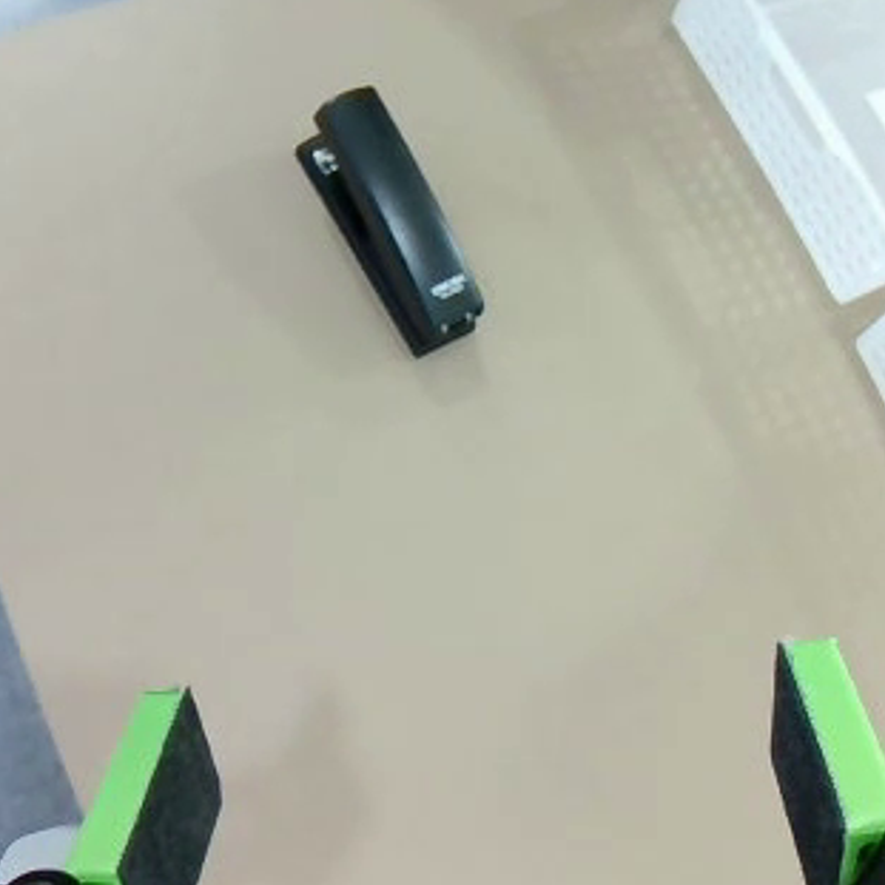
### What would a ruler say the black stapler is, lengthwise?
Around 11.7 centimeters, longest side.

